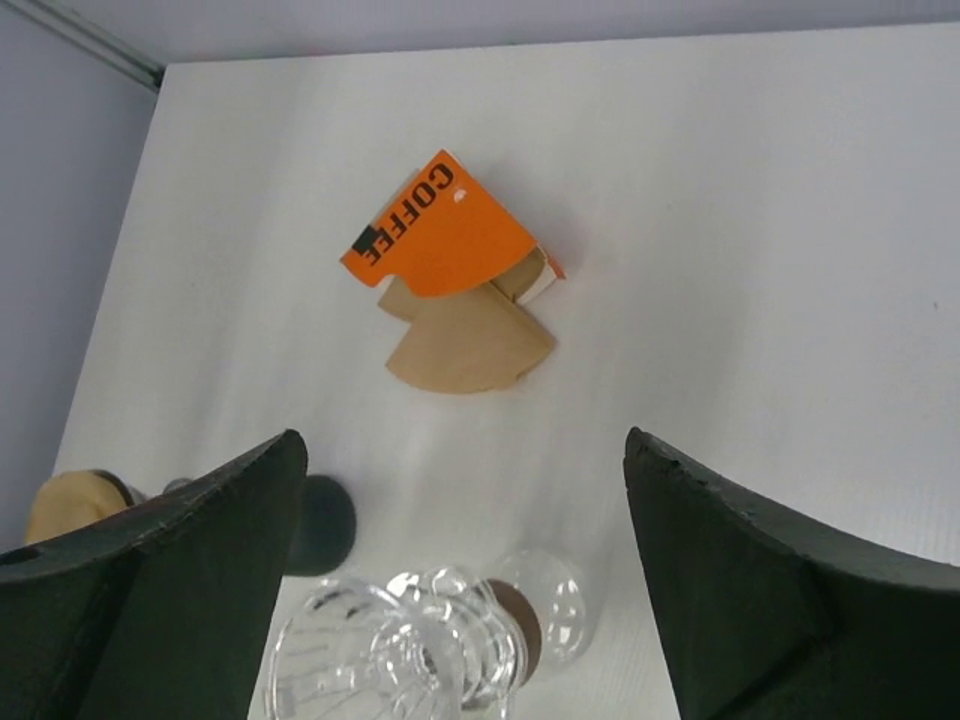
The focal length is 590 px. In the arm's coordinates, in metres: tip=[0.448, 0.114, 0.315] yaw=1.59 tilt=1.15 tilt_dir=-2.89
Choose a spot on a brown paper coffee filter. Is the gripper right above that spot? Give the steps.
Brown paper coffee filter: at (471, 341)
Where the gripper would land: (661, 477)
Error right in the picture ≈ -0.140 m
Error up in the picture ≈ 0.110 m
Picture right, in the arm's axes = (cos(yaw), sin(yaw)) = (cos(1.59), sin(1.59)) = (-0.019, 1.000)
Picture up, in the arm's axes = (-sin(yaw), cos(yaw)) = (-1.000, -0.019)
Move = error right · picture right + error up · picture up = -0.140 · (-0.019, 1.000) + 0.110 · (-1.000, -0.019) = (-0.107, -0.142) m
Target = tip + move = (0.448, 0.114) + (-0.107, -0.142) = (0.341, -0.028) m
Distance to move = √((-0.107)² + (-0.142)²) = 0.178 m
Lined up (within 0.02 m)? 0.178 ≥ 0.02, so no
